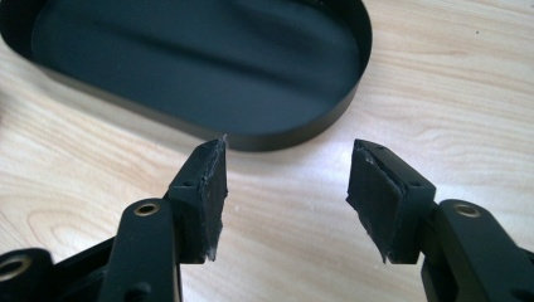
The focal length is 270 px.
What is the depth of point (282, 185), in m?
0.17
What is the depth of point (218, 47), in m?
0.22
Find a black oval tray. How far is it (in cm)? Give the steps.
Pixel: (242, 68)
Opposite edges: (53, 75), (360, 75)
Size in pixels = 360 - 53 = 307 px
Physical size ≈ 22.2 cm
Depth = focal length · physical size / size in pixels = 270 · 22.2 / 307 = 19.5 cm
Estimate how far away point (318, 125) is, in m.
0.17
